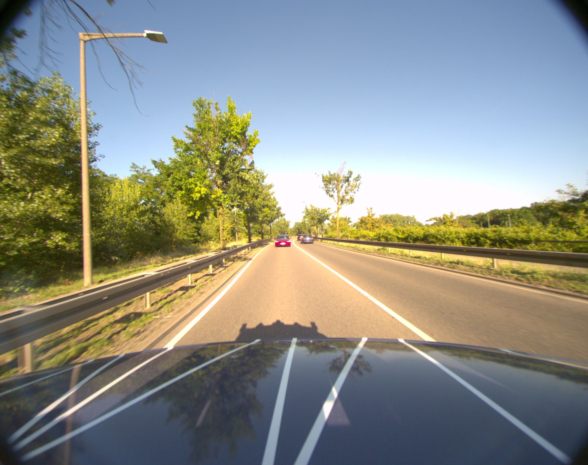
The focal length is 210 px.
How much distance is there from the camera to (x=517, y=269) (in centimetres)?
663

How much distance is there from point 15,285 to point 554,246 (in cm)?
1977

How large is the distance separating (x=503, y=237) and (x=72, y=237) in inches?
756

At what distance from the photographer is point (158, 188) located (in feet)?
118

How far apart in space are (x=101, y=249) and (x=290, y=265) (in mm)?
10182

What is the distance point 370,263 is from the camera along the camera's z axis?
10262 mm

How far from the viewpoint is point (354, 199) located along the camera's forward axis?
2424 centimetres

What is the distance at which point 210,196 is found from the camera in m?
12.5

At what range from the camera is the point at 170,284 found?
4.58 m

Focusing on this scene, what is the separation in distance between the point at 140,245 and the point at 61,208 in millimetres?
8952

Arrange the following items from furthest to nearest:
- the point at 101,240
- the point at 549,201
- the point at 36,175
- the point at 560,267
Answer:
the point at 101,240 → the point at 549,201 → the point at 36,175 → the point at 560,267

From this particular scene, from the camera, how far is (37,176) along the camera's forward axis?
25.4ft

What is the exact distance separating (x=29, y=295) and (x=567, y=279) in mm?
14370

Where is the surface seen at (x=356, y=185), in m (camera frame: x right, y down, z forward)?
(7.55, -6.02, 25.46)

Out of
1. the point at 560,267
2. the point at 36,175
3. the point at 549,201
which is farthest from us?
the point at 549,201

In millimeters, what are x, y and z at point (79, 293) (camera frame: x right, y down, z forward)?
(-6871, 1848, 6579)

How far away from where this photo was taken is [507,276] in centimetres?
585

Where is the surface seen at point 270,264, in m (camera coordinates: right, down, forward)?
(-1.32, 1.62, 11.25)

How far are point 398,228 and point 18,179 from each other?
22.2 meters

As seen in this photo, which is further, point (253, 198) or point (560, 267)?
point (253, 198)

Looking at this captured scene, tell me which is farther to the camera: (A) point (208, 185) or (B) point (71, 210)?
(A) point (208, 185)

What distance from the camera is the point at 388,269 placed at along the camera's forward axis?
8619 millimetres

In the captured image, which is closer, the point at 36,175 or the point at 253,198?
the point at 36,175
